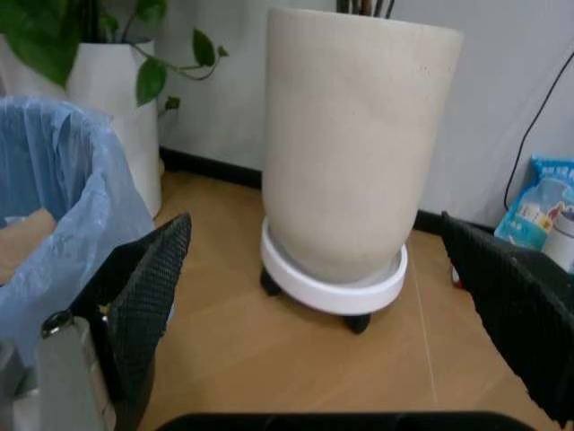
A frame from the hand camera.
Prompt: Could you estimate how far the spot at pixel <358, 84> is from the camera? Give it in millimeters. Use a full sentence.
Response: The camera's distance to the spot at pixel <358, 84> comes out to 476 millimeters.

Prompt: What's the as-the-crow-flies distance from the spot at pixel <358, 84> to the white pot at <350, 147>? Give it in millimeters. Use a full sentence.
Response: distance from the spot at pixel <358, 84> to the white pot at <350, 147> is roughly 80 millimeters

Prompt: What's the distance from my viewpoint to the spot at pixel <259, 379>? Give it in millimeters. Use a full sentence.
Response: The camera sees the spot at pixel <259, 379> at a depth of 593 millimeters.

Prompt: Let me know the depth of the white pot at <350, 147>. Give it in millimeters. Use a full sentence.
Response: From where the picture was taken, the white pot at <350, 147> is about 513 millimeters away.

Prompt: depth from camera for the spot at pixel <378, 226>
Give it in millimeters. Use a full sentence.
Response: Looking through the camera, the spot at pixel <378, 226> is about 577 millimeters away.

